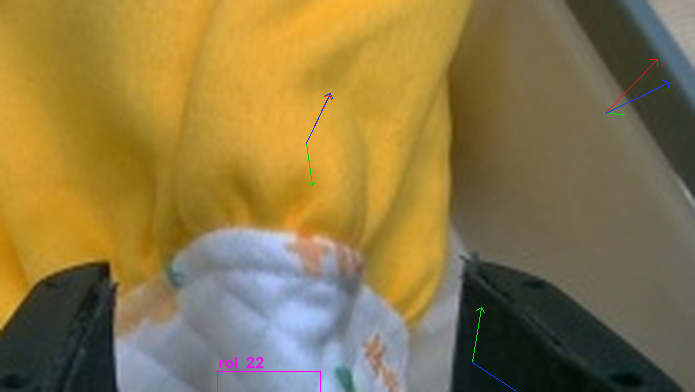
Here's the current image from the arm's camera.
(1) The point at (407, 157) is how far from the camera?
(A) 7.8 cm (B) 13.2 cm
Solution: (B) 13.2 cm
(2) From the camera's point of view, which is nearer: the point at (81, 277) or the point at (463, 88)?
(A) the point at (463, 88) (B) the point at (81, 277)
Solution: (B) the point at (81, 277)
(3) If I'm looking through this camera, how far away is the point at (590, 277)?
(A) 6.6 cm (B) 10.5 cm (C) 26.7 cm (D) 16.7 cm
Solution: (D) 16.7 cm
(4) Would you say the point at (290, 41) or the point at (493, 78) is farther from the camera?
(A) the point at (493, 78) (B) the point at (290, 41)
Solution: (A) the point at (493, 78)
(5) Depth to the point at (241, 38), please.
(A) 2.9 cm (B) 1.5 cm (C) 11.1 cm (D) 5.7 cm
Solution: (C) 11.1 cm
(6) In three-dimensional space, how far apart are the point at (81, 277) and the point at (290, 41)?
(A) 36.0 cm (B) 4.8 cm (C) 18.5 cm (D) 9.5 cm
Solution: (B) 4.8 cm
